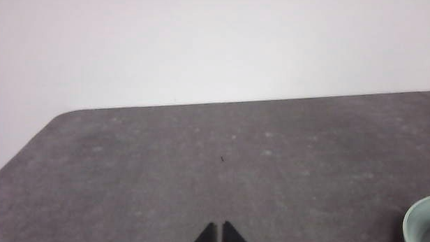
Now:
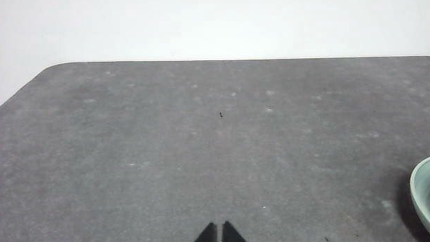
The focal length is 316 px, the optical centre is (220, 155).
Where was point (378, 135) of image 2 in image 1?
[373, 176]
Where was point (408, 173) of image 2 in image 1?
[401, 214]
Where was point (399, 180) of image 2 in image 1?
[394, 222]
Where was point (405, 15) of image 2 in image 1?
[394, 55]
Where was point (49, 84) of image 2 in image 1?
[60, 133]
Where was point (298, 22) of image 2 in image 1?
[292, 66]
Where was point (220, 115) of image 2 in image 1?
[222, 159]
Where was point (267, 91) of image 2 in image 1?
[265, 133]
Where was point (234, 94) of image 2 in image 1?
[234, 137]
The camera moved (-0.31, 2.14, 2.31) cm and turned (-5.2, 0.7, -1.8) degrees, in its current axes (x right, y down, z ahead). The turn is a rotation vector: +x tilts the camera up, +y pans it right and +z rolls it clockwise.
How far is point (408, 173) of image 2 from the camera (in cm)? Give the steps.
Match in image 1: (401, 214)
Lens distortion: small
Corrected for the turn = (401, 214) rotated by (5.2, -0.7, 1.8) degrees = (392, 190)
Disparity in y = 190 - 173 = 17 px
Pixels from centre = 190 - 155 = 35 px
Depth = (focal length * move down - pixels from centre * move ahead) / disparity = (316 * 2.14 - 35 * 2.31) / 17 = (676.24 - 80.85) / 17 = 595.39 / 17 = 35.0 cm
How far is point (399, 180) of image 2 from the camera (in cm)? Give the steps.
Match in image 1: (394, 222)
Lens distortion: small
Corrected for the turn = (394, 222) rotated by (5.2, -0.7, 1.8) degrees = (385, 197)
Disparity in y = 197 - 180 = 17 px
Pixels from centre = 197 - 155 = 42 px
Depth = (focal length * move down - pixels from centre * move ahead) / disparity = (316 * 2.14 - 42 * 2.31) / 17 = (676.24 - 97.02) / 17 = 579.22 / 17 = 34.1 cm
